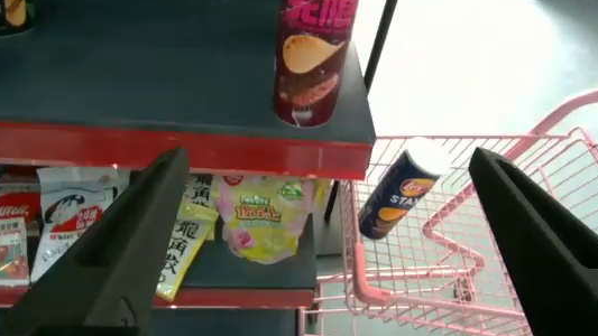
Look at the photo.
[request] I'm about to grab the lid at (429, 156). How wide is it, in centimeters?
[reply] I'd say 6.9 cm.
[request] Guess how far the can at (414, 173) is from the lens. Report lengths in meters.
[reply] 0.520 m or so.
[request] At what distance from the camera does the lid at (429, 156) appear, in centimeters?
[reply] Approximately 52.5 cm.
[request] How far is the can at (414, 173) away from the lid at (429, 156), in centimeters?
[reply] Around 3.4 cm, point to point.
